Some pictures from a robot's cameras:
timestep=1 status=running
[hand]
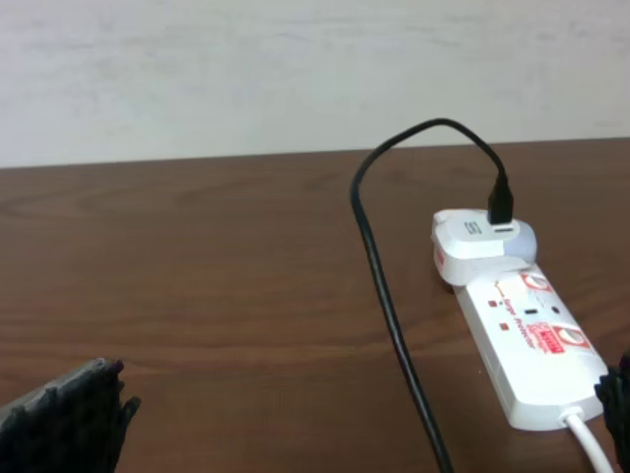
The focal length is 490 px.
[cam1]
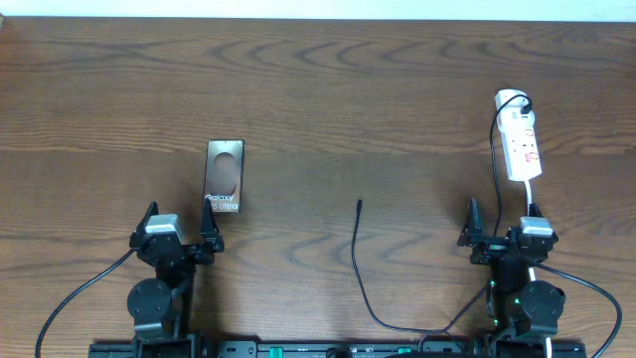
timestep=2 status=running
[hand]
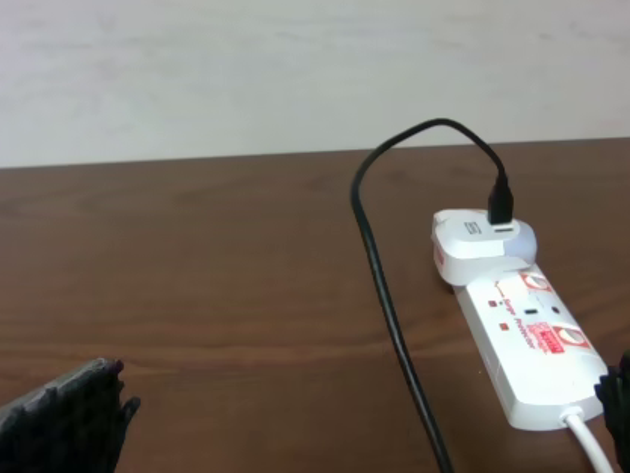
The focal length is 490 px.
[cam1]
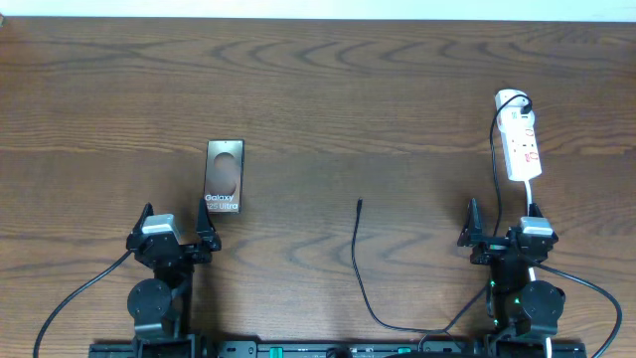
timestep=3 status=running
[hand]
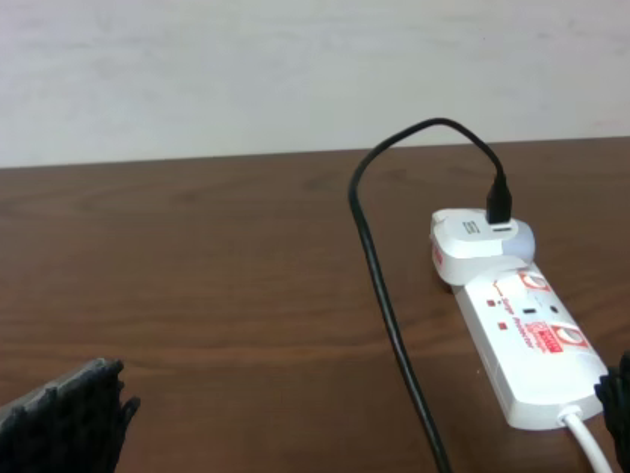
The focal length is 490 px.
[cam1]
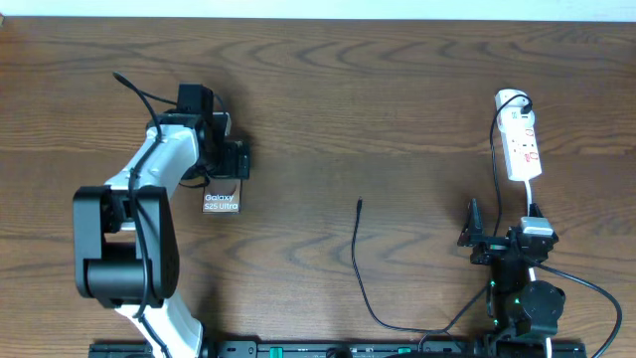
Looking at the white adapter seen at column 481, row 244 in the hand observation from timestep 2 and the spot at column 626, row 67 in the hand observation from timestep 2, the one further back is the spot at column 626, row 67 in the hand observation from timestep 2.
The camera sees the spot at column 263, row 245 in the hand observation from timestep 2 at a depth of 0.44 meters.
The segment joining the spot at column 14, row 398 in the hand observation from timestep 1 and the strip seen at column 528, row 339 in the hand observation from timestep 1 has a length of 0.32 meters.
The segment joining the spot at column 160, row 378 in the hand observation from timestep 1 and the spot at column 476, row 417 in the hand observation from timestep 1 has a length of 0.20 meters.
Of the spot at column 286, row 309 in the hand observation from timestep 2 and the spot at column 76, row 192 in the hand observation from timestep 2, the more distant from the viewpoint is the spot at column 76, row 192 in the hand observation from timestep 2.
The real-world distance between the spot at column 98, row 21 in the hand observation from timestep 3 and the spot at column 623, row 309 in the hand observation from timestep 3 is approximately 0.56 meters.
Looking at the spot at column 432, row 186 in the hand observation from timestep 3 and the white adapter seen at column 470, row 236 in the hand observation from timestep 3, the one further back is the spot at column 432, row 186 in the hand observation from timestep 3.
